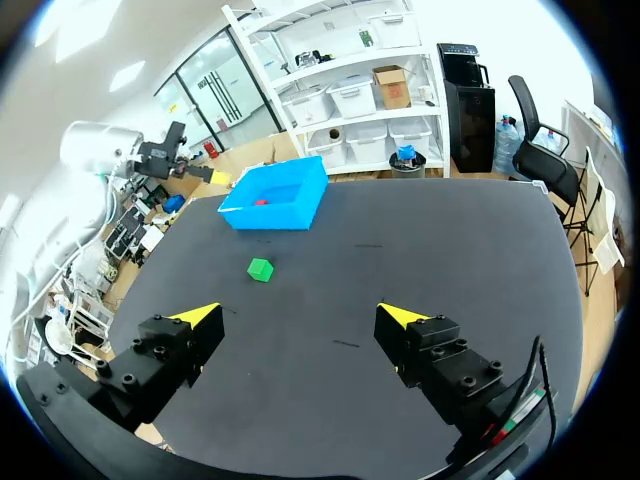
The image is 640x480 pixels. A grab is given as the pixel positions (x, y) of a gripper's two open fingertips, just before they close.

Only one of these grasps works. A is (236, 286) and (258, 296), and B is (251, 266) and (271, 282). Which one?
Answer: B

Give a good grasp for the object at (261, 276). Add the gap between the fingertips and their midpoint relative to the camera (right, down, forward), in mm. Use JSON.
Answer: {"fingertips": [[251, 288], [266, 256]], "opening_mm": 71, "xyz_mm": [-90, 71, 378]}

